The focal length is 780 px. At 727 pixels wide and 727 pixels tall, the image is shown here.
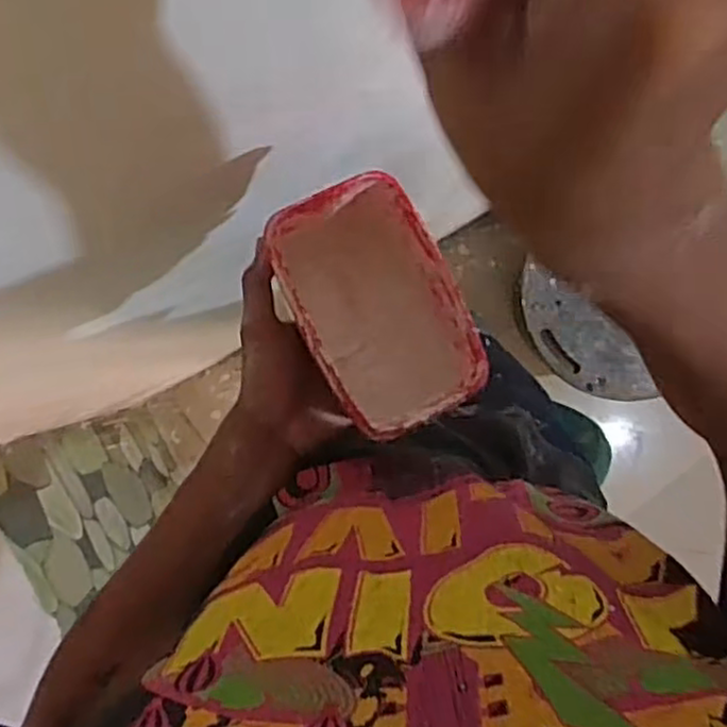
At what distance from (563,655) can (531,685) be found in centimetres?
2.0

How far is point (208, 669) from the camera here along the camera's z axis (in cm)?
30.8

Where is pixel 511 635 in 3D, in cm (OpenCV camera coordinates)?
(5.6, 10.3, 29.5)

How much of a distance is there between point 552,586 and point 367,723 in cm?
9.9

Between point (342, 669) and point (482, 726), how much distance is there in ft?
0.190

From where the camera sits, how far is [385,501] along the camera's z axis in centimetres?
44.8

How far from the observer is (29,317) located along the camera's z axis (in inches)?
28.49

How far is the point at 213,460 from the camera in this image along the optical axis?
0.523 metres

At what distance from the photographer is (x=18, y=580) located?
109.9 cm

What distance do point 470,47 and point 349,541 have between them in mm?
288

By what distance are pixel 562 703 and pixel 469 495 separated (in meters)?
0.164

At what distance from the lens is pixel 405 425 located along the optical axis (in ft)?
1.579

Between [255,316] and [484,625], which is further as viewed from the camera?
[255,316]

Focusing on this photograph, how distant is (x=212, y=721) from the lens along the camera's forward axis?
279mm

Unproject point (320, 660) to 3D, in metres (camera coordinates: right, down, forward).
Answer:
(-0.017, 0.115, 0.299)

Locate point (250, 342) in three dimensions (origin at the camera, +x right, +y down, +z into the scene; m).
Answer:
(-0.078, -0.014, 0.531)

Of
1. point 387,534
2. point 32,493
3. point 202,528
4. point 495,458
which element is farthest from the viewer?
point 32,493

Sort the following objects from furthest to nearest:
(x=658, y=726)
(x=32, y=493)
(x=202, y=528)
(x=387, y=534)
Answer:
(x=32, y=493)
(x=202, y=528)
(x=387, y=534)
(x=658, y=726)

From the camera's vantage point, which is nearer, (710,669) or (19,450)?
(710,669)

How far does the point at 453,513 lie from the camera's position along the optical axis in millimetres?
407

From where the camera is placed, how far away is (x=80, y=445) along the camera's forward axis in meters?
1.541

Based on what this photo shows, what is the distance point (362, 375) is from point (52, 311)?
33.9cm

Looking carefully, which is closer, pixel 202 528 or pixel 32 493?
pixel 202 528
